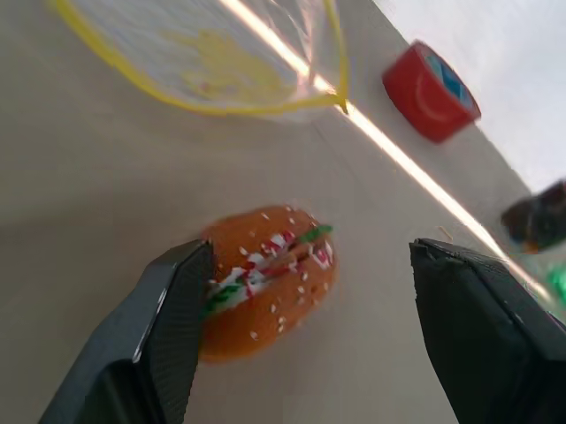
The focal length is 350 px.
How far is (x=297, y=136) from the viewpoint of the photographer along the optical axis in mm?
226

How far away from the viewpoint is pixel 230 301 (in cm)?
9.8

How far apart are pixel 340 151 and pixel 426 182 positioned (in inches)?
5.14

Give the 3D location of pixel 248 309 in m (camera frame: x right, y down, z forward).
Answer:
(-0.008, 0.028, 0.099)

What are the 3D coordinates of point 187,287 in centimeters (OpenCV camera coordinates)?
(-2.0, 1.7, 7.8)

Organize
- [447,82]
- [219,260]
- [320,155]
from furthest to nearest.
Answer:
[447,82], [320,155], [219,260]

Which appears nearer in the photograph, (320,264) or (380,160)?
(320,264)

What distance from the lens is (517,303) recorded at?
62mm

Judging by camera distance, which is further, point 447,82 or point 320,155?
point 447,82

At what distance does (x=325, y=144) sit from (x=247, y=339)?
6.92 inches

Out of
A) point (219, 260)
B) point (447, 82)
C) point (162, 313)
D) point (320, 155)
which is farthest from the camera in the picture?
point (447, 82)

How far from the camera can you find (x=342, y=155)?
25.5cm

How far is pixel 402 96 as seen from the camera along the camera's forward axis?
0.382m

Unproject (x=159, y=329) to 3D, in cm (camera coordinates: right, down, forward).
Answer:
(-2.1, 2.1, 6.2)

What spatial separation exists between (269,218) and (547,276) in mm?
438

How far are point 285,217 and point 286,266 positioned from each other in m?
0.022

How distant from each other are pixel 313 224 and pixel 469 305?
81 mm

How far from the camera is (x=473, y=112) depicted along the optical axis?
14.97 inches

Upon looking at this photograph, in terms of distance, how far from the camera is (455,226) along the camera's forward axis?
12.96 inches

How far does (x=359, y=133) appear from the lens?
0.969 ft

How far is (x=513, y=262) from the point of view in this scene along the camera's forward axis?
375mm

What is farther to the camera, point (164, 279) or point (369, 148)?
point (369, 148)

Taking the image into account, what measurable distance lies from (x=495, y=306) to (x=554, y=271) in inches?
18.51
